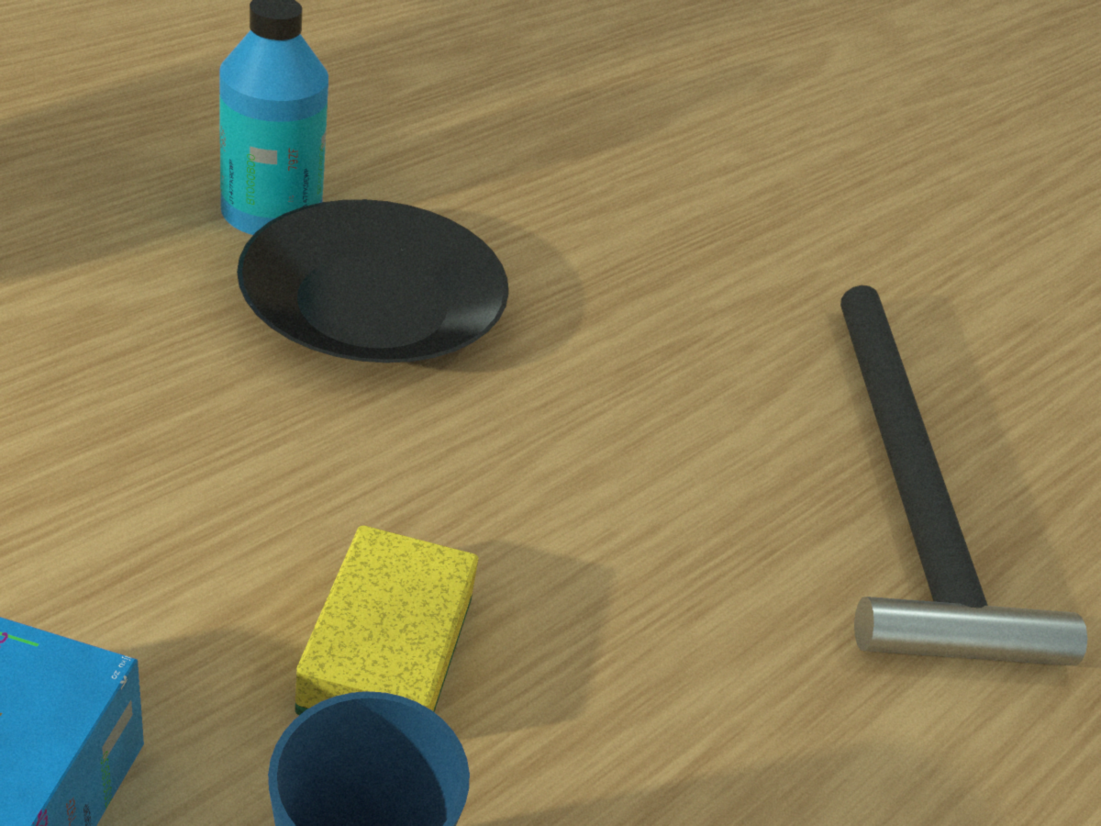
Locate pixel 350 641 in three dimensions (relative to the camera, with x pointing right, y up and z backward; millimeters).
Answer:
(-87, -99, -594)

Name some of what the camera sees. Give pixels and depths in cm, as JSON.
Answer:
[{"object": "sponge", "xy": [388, 620], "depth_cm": 60.6}, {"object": "plate", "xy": [372, 281], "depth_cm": 83.4}]

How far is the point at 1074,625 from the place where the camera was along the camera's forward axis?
678 millimetres

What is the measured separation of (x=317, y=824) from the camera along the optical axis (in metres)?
0.53

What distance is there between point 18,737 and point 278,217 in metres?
0.41

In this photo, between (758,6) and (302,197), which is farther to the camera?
(758,6)

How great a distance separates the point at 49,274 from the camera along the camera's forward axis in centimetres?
79.8

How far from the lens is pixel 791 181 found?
100.7 centimetres

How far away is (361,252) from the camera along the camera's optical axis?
852 mm

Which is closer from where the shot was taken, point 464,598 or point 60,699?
point 60,699

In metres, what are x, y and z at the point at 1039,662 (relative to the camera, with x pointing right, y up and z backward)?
(0.243, -0.124, -0.680)

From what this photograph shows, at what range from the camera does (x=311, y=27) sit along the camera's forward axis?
42.07 inches

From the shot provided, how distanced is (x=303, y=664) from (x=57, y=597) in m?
0.13

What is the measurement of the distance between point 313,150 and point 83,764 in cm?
43.3

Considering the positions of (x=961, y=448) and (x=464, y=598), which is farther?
(x=961, y=448)

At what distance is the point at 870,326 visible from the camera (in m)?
0.84

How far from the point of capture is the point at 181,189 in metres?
0.88

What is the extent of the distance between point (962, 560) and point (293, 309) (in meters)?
0.40
